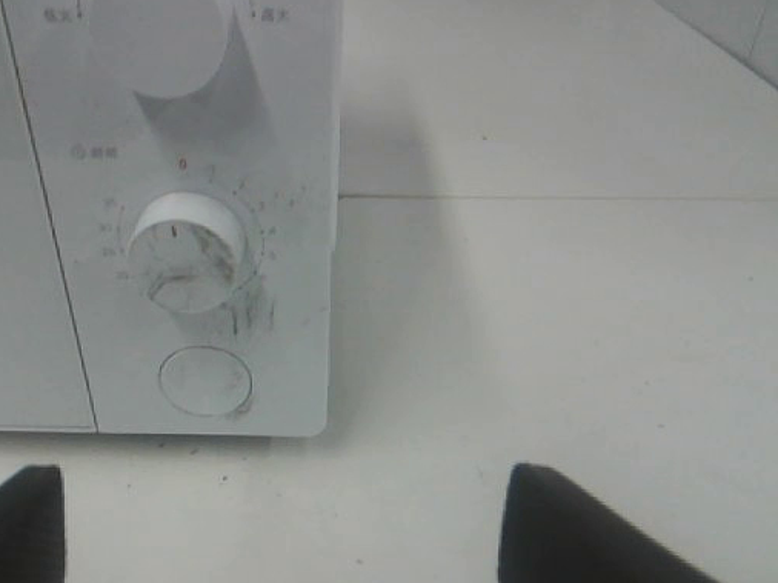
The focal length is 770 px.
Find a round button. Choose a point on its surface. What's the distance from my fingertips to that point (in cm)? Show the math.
Where the fingertips would meet: at (287, 519), depth: about 12.0 cm
Round button: at (205, 380), depth: about 29.4 cm
Ahead = object depth - fingertip depth = 29.4 - 12.0 = 17.4 cm
Right of the fingertips: about -3.1 cm
Down from the fingertips: about -0.8 cm
Total distance = sqrt(ahead^2 + right^2 + down^2) = sqrt(17.4^2 + (-3.1)^2 + (-0.8)^2) = 17.7 cm
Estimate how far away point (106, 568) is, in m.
0.281
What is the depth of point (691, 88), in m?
0.702
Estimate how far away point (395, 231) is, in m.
0.486
